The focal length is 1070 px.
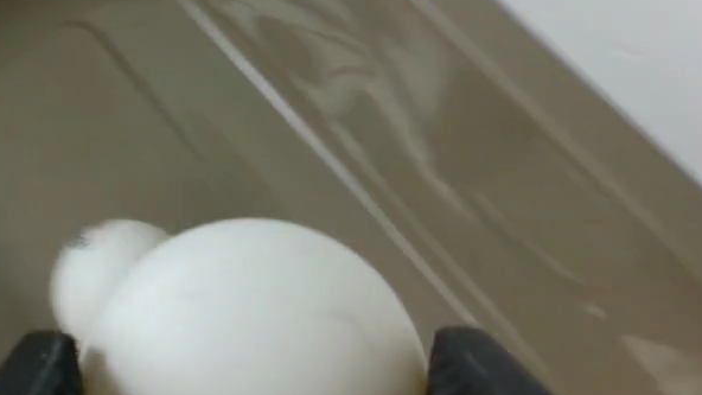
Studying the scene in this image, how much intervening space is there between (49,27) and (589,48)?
0.191 m

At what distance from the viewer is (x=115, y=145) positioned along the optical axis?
32.7 centimetres

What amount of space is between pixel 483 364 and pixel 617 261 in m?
0.137

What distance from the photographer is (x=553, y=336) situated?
295mm

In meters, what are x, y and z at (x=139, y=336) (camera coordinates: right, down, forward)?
(-0.022, 0.015, 0.112)

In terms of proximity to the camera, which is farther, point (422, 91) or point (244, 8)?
point (244, 8)

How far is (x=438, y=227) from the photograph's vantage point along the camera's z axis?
31.2cm

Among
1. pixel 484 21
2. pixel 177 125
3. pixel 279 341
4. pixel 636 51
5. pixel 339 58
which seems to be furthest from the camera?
pixel 177 125

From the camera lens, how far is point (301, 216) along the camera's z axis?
1.041ft

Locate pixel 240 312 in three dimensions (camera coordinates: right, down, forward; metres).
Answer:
(-0.011, 0.012, 0.111)

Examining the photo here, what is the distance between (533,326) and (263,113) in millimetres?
101

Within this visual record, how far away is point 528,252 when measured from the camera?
0.276 meters

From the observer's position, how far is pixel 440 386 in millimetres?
111

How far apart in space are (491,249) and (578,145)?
0.259 feet

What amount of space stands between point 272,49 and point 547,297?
114mm

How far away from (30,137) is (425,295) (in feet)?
0.429

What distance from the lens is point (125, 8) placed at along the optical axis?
0.346 meters

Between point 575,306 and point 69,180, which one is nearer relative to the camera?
point 575,306

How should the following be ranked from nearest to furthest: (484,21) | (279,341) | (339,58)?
(279,341) → (484,21) → (339,58)

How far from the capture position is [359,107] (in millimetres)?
314

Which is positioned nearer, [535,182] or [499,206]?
[535,182]

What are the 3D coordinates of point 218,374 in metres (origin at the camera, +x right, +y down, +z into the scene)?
(-0.013, 0.018, 0.107)

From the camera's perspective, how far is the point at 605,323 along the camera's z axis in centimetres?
26.3
